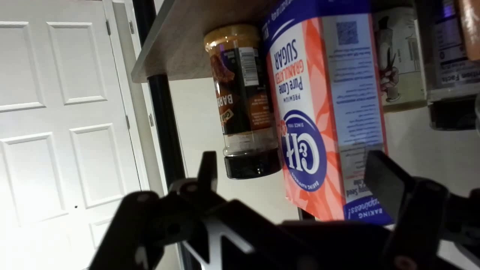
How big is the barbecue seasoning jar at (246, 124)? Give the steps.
Actual span ≈ 13.6 cm
Edges: (229, 26), (256, 177)
Span in the image = √((256 - 229)² + (177 - 26)²) = 153 px
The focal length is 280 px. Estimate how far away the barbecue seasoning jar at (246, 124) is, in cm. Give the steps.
Distance = focal length · actual span / span in the image = 280 · 13.6 / 153 = 24.9 cm
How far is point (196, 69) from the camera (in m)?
0.40
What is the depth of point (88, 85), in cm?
207.2
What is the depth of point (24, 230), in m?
1.86
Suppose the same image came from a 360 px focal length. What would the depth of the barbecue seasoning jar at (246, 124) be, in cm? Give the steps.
Distance = focal length · actual span / span in the image = 360 · 13.6 / 153 = 32.0 cm
